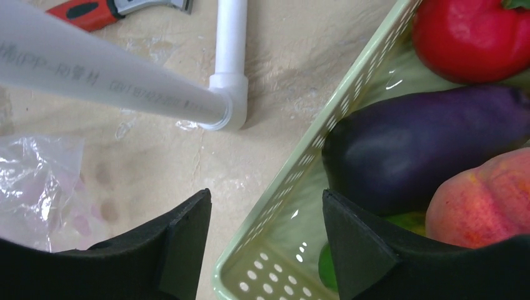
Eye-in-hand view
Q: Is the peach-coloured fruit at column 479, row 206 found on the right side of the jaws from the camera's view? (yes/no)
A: yes
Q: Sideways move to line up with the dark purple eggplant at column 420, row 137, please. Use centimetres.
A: right by 8.9
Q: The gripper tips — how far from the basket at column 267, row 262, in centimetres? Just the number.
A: 9.5
